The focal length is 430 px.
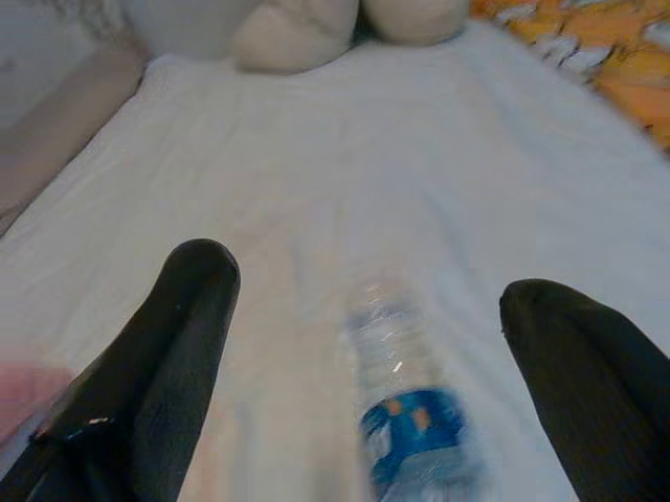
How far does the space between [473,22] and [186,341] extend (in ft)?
3.309

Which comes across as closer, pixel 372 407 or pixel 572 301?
pixel 572 301

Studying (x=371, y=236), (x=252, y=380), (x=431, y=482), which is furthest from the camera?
(x=371, y=236)

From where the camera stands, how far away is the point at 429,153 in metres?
0.529

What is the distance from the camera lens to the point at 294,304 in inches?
14.57

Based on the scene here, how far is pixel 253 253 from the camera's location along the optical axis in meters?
0.435

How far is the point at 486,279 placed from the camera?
36.3 cm

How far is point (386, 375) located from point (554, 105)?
465mm

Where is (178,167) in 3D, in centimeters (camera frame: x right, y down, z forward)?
(-22.9, -11.8, 60.9)

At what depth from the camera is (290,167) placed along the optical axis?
1.827 ft

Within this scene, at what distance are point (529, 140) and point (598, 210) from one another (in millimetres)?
145

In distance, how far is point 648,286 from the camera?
33.5 centimetres

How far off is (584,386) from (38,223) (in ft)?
2.129

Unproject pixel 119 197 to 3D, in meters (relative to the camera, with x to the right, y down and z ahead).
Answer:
(-0.294, -0.071, 0.571)

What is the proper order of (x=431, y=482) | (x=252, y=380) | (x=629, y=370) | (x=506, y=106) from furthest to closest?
(x=506, y=106), (x=252, y=380), (x=431, y=482), (x=629, y=370)

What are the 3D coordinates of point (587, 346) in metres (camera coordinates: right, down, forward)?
(0.043, 0.017, 0.073)

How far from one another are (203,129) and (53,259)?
1.076 ft

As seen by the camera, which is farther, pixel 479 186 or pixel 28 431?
pixel 479 186

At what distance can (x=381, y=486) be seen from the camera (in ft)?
0.782

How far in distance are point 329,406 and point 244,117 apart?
0.569 meters

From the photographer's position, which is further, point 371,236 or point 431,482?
point 371,236

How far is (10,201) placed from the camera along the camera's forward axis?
0.569 metres

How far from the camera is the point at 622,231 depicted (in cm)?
38.2
